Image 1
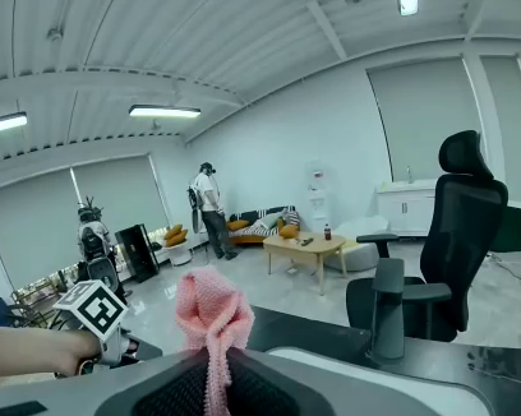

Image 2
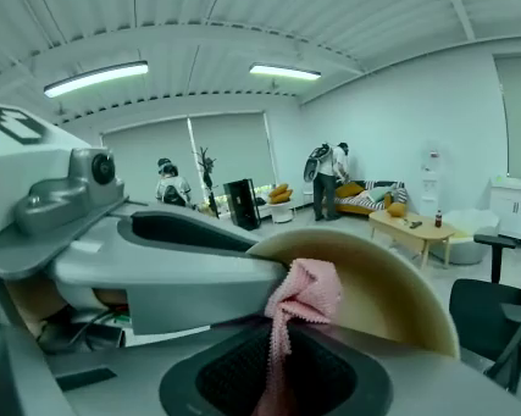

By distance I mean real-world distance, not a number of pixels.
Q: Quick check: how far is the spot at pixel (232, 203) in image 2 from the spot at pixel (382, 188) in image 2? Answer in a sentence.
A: The direct distance between the spot at pixel (232, 203) in image 2 and the spot at pixel (382, 188) in image 2 works out to 2.78 m.
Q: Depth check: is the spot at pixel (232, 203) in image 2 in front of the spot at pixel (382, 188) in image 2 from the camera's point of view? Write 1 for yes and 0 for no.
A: 0
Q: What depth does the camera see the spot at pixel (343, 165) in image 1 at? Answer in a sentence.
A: The spot at pixel (343, 165) in image 1 has a depth from the camera of 3.09 m.
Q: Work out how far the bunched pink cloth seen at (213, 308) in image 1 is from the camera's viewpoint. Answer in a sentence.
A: The camera sees the bunched pink cloth seen at (213, 308) in image 1 at a depth of 0.09 m.
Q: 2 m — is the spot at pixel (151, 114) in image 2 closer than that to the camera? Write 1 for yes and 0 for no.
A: 0
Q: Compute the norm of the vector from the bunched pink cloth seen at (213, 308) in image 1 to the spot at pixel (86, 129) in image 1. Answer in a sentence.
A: A straight line from the bunched pink cloth seen at (213, 308) in image 1 to the spot at pixel (86, 129) in image 1 would be 3.91 m long.
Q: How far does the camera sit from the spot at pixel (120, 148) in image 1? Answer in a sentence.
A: From the lens, the spot at pixel (120, 148) in image 1 is about 3.30 m away.
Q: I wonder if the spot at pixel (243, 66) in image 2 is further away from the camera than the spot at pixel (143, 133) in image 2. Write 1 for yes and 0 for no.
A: 0
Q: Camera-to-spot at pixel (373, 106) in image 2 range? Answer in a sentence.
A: The z-distance from the camera to the spot at pixel (373, 106) in image 2 is 2.80 m.
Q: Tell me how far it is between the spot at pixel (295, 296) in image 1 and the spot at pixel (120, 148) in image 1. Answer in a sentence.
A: The estimated distance from the spot at pixel (120, 148) in image 1 to the spot at pixel (295, 296) in image 1 is 4.10 m.
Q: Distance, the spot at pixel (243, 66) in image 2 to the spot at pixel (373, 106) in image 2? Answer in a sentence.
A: A string stretched from the spot at pixel (243, 66) in image 2 to the spot at pixel (373, 106) in image 2 would measure 2.37 m.
